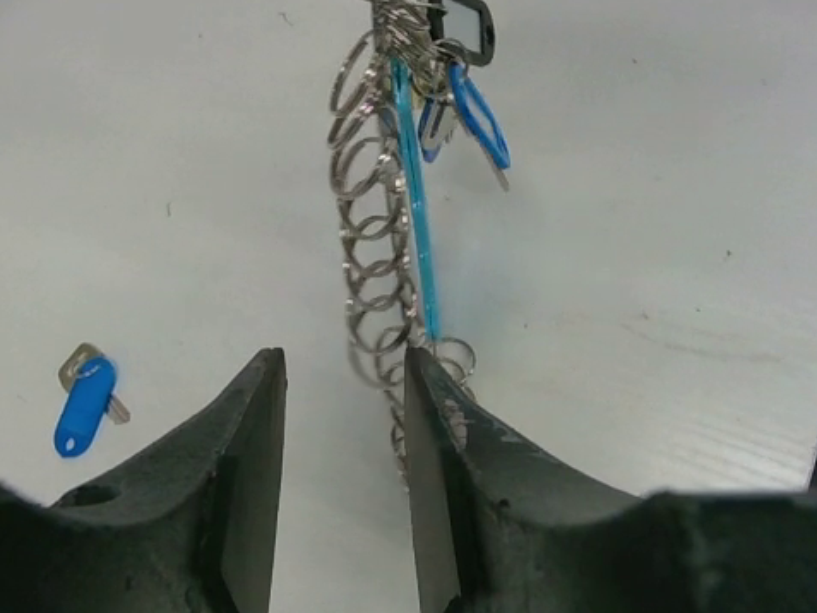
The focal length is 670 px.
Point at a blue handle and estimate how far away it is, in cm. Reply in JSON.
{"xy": [89, 396], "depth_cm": 31.7}
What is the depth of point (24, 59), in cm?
46.8
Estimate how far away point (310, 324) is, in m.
0.30
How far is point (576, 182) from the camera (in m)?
0.29
